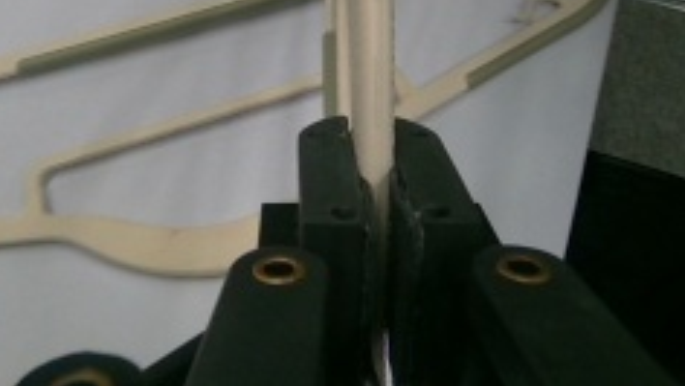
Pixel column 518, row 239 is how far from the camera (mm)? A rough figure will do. approximately 232 mm
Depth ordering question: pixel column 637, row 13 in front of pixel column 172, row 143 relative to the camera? no
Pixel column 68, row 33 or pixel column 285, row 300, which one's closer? pixel column 285, row 300
